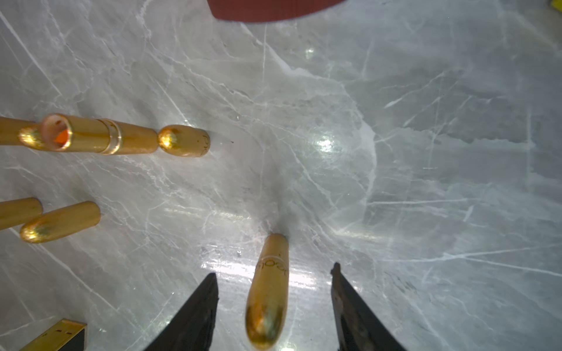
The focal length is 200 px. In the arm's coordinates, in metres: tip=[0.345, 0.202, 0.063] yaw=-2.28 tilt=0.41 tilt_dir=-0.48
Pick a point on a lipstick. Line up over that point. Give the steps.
Lipstick: at (267, 289)
Going straight down, the gripper lands at: (276, 283)
Error right in the image ≈ -0.003 m
Error up in the image ≈ 0.003 m
Image right, in the arm's axes = (cos(yaw), sin(yaw)) = (cos(-2.28), sin(-2.28)) = (-0.651, -0.759)
Image up, in the arm's axes = (-sin(yaw), cos(yaw)) = (0.759, -0.651)
Move = error right · image right + error up · image up = -0.003 · (-0.651, -0.759) + 0.003 · (0.759, -0.651) = (0.004, 0.000) m
Target = tip + move = (0.345, 0.202) + (0.004, 0.000) = (0.349, 0.202) m
Length of the move = √(0.004² + 0.000²) = 0.004 m
Lined up before moving (within 0.02 m)? 0.004 < 0.02, so yes
